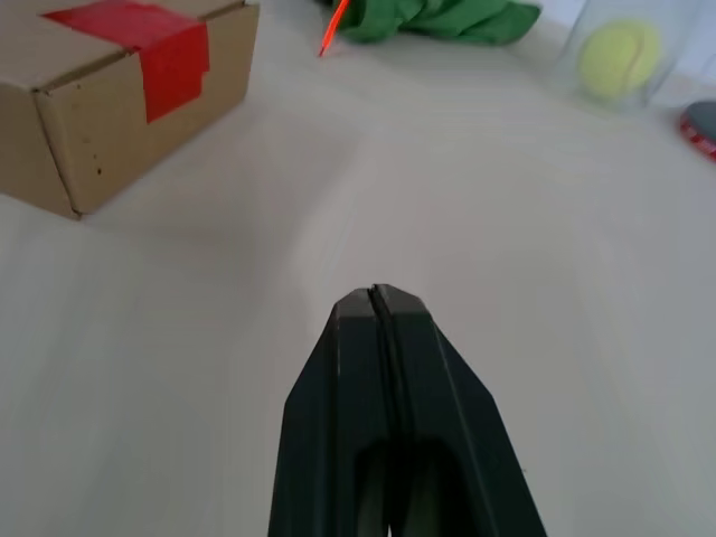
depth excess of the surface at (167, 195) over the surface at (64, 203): 0.034 meters
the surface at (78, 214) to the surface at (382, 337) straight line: 0.173 meters
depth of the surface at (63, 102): 0.159 meters
